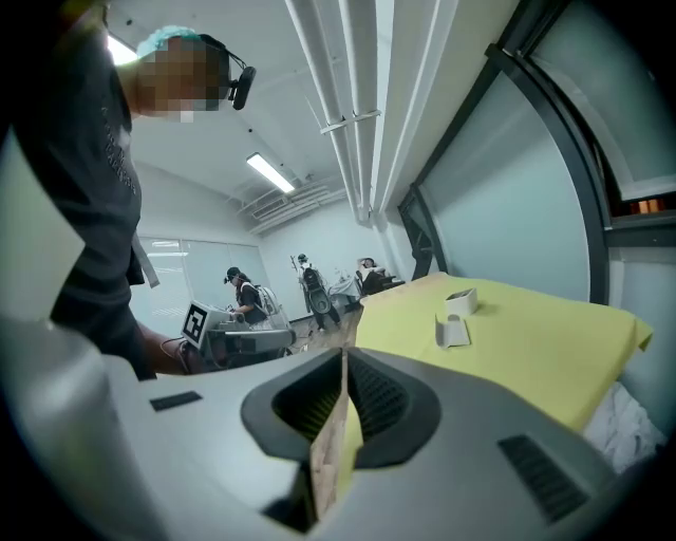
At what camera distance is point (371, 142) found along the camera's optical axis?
1.127 m

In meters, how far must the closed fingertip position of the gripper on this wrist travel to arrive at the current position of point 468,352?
0.470

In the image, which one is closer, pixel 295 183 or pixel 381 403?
pixel 381 403

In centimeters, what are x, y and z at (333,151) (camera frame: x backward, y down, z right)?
(-252.1, -210.4, -21.5)

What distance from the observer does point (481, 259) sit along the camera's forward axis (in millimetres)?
1148

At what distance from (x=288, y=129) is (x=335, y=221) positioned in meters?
2.158

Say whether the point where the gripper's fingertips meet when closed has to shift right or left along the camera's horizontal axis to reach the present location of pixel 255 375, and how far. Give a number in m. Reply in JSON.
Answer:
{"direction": "left", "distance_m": 0.031}

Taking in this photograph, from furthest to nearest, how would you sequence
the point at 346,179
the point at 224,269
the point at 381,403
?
the point at 224,269 > the point at 346,179 > the point at 381,403

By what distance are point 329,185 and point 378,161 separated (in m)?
2.176

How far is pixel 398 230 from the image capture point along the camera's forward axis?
2.708 meters

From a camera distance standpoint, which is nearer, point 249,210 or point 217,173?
point 217,173

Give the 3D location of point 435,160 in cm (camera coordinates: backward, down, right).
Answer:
(-119.7, -99.8, 84.6)

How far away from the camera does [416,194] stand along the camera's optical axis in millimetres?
1799

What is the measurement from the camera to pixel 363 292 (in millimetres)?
3239

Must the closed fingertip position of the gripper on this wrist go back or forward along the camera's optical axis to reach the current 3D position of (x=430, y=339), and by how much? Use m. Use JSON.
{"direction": "forward", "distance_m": 0.383}

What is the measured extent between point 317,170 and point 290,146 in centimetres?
90.6

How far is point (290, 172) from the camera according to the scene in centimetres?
287.9

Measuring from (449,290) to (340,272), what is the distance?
2.901 metres

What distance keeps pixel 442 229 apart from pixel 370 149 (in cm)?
119.8

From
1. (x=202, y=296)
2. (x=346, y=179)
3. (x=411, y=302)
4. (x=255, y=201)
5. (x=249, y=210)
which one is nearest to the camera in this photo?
(x=411, y=302)

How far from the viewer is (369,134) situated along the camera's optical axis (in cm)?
103.3

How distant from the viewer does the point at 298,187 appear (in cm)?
330.2

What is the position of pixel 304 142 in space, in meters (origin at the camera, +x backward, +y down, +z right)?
(-2.133, -2.014, -0.650)

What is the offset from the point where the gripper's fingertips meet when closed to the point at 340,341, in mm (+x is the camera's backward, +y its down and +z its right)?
(-2200, 1102, -60)

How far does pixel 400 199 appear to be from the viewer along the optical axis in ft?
7.659

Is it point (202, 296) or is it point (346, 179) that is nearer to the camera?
point (346, 179)

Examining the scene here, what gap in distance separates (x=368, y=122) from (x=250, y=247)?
11.782 feet
